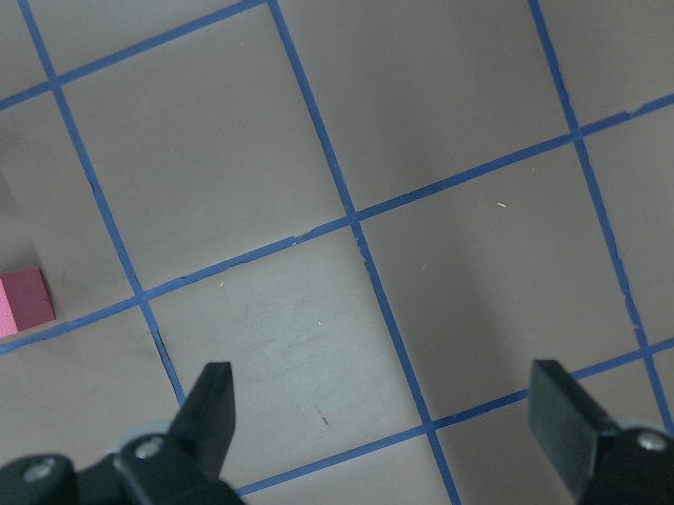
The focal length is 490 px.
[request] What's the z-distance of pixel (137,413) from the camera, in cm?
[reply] about 51 cm
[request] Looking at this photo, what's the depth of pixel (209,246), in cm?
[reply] about 51 cm
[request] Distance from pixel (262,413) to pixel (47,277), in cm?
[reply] about 27 cm
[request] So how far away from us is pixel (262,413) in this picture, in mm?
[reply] about 510 mm
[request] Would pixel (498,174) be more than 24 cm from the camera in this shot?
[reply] yes
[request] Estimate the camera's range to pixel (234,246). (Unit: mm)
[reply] about 508 mm
